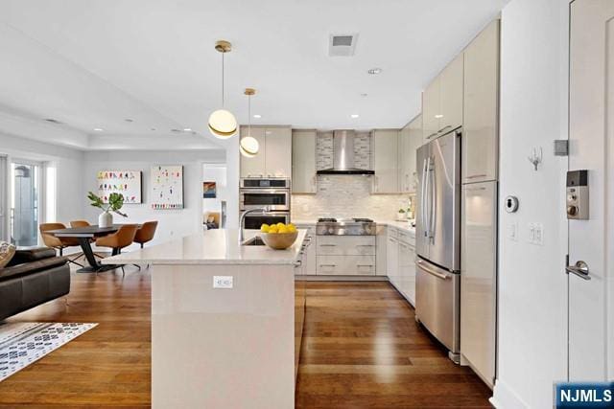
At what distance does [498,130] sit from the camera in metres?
2.16

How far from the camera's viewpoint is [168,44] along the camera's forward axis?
8.81ft

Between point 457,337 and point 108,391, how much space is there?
2.48 metres

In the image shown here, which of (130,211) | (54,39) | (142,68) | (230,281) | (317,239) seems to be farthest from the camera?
(130,211)

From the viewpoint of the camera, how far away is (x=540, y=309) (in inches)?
69.2

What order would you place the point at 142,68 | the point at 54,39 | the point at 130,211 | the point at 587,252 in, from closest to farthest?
the point at 587,252 < the point at 54,39 < the point at 142,68 < the point at 130,211

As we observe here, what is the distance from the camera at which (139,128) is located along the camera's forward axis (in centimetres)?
694

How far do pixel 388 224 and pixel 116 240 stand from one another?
178 inches

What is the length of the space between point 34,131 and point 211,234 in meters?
5.34

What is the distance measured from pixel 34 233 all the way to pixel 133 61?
6.25 metres

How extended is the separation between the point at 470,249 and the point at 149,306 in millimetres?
3465

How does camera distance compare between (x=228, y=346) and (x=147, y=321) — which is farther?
(x=147, y=321)

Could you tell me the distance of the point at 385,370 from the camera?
2521 mm

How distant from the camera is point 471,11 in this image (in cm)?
222

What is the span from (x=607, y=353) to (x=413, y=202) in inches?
171

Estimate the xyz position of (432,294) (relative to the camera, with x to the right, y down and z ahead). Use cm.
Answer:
(109, 79, 301)

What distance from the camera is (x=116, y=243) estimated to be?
19.2 feet

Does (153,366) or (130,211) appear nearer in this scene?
(153,366)

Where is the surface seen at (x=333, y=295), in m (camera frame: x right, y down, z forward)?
(0.34, 1.19, 4.50)

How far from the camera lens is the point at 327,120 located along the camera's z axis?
505 cm

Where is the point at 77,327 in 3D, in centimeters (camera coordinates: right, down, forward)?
(-222, 119, 333)

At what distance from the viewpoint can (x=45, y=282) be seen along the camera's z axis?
3.65 metres

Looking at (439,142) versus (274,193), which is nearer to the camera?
(439,142)
